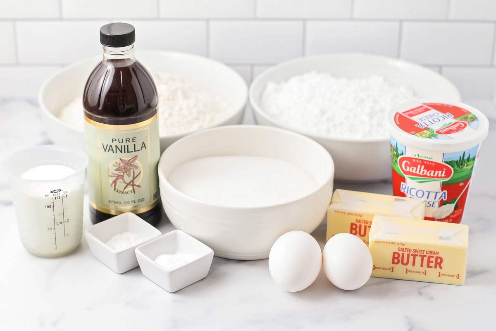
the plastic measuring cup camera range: 758 millimetres
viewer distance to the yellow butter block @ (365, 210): 794 millimetres
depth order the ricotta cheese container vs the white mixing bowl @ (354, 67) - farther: The white mixing bowl
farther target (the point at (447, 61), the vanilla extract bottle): The point at (447, 61)
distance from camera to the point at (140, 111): 770 millimetres
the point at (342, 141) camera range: 852 millimetres
